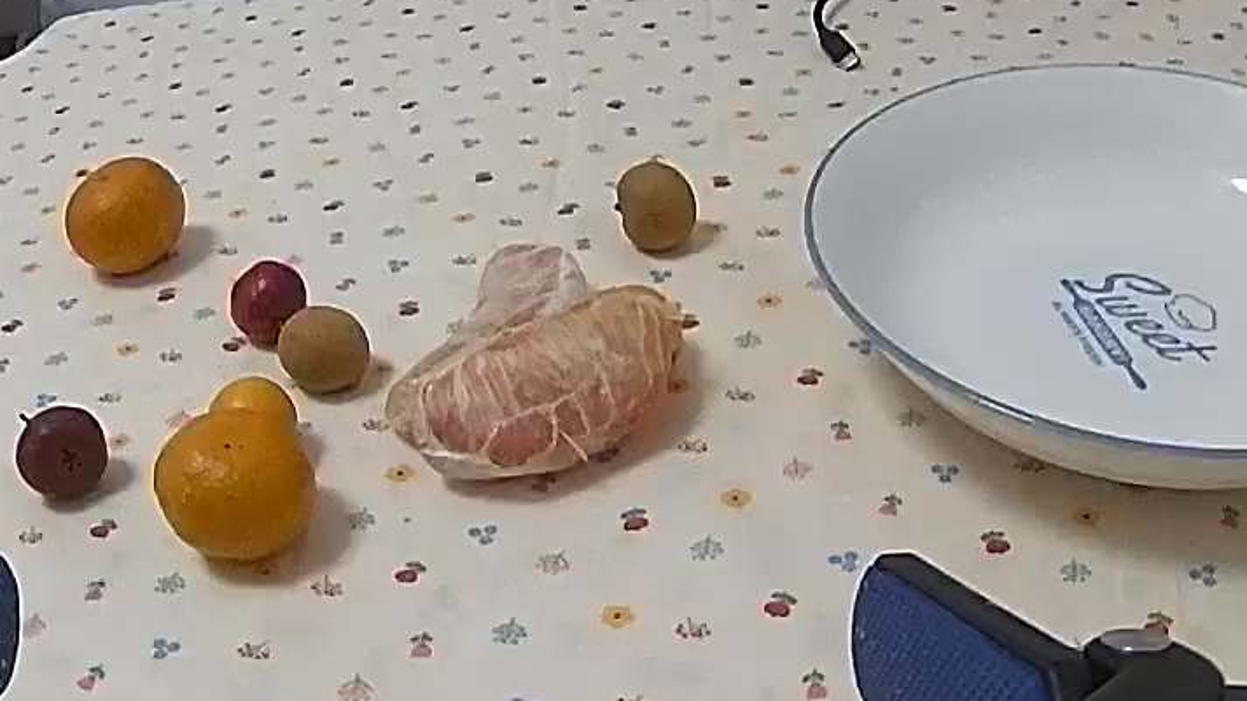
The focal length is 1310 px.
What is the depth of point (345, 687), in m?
0.281
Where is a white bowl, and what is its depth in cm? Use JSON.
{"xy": [1174, 280], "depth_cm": 35.1}
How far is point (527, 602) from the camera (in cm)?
29.7
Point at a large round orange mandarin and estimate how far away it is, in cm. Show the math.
Position in the image: (125, 217)
Edges: (65, 215), (184, 215)
Span in the image = 184 - 65 = 119 px
Physical span: about 4.2 cm
Depth = focal length * physical span / span in the image = 1310 * 4.2 / 119 = 46.2 cm
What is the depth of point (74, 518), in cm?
34.7
